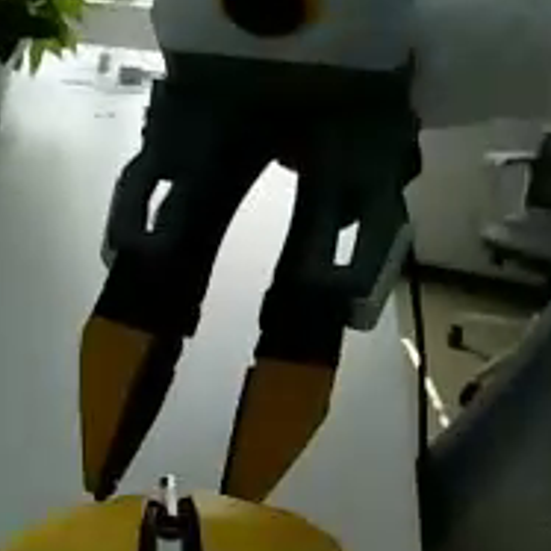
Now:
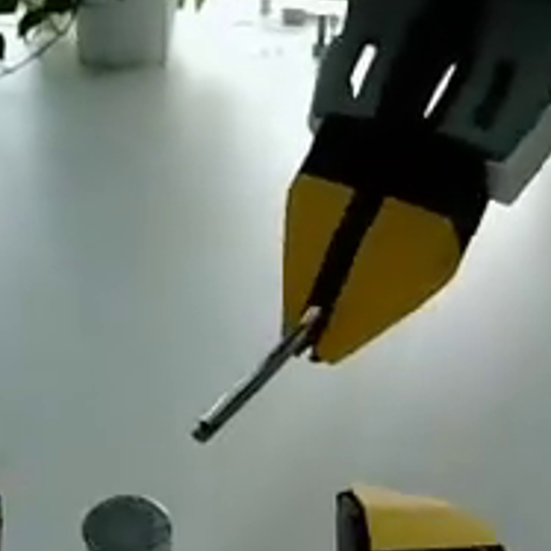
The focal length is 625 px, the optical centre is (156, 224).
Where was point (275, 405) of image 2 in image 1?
hidden
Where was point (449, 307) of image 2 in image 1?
hidden
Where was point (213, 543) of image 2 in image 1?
out of view
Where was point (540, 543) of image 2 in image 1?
out of view
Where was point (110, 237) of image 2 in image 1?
out of view
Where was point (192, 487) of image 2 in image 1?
out of view
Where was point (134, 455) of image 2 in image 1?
out of view
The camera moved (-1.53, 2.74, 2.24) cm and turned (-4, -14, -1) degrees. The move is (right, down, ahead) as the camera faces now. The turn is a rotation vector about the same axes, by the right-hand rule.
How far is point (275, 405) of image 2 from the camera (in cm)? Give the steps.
Same point in image 1: hidden, so can't triangulate
Estimated depth ≈ 25.4 cm
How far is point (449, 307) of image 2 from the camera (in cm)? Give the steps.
Same point in image 1: hidden, so can't triangulate
Estimated depth ≈ 31.6 cm
